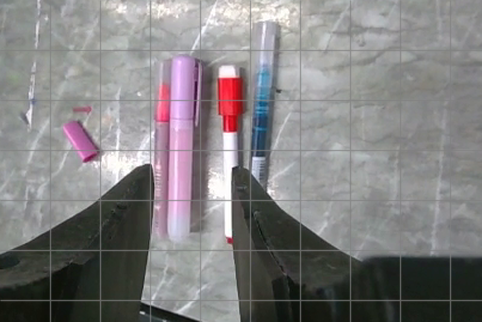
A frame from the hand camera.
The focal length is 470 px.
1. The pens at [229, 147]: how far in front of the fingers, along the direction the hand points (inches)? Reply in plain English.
It's 3.7 inches.
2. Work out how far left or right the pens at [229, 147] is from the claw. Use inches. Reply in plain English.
From here, 0.7 inches to the right.
